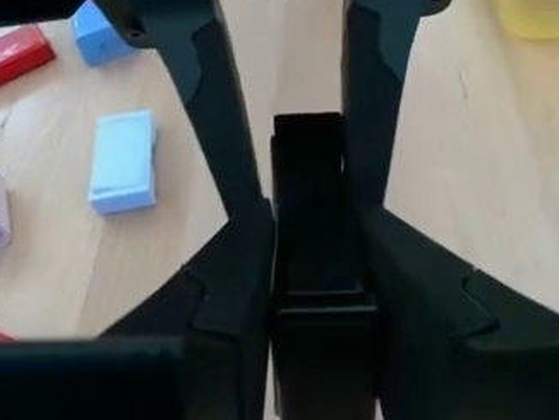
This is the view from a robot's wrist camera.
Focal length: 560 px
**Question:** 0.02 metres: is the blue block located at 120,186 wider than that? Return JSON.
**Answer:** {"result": true}

